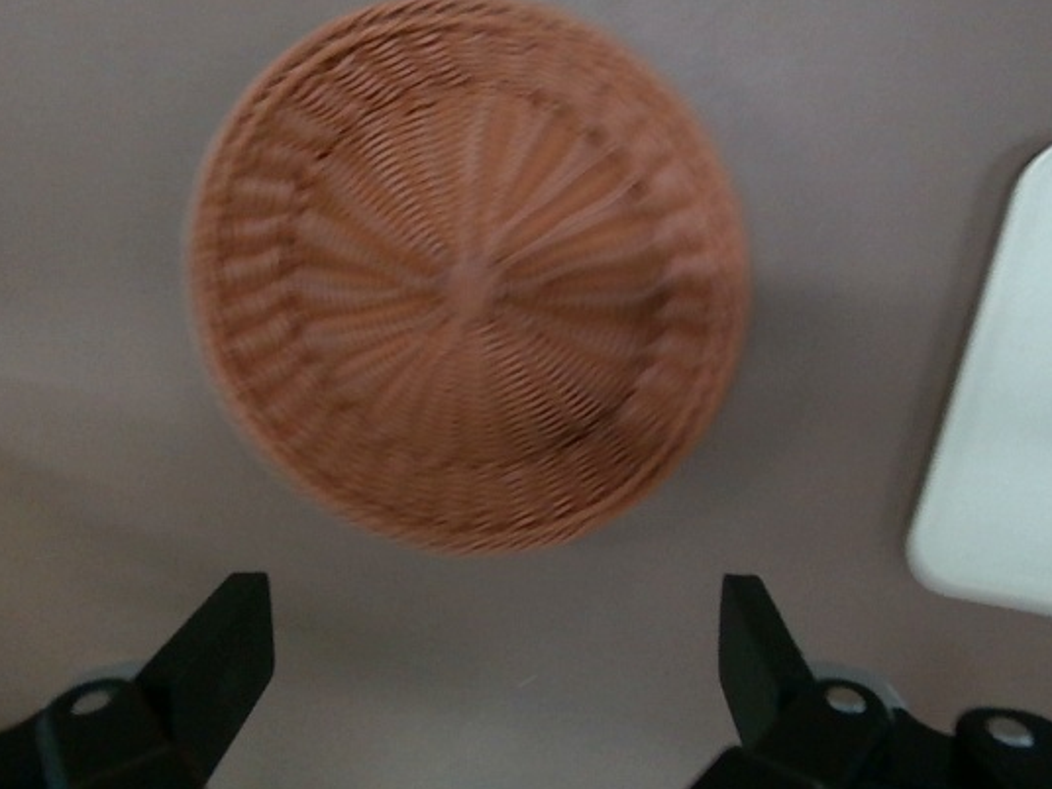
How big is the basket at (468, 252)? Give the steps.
Real size ≈ 29.0 cm
Edges: (267, 72), (667, 471)
Size in the image = √((667 - 267)² + (471 - 72)²) = 565 px
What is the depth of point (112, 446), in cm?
50.7
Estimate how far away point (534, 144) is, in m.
0.415
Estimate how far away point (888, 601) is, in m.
0.469
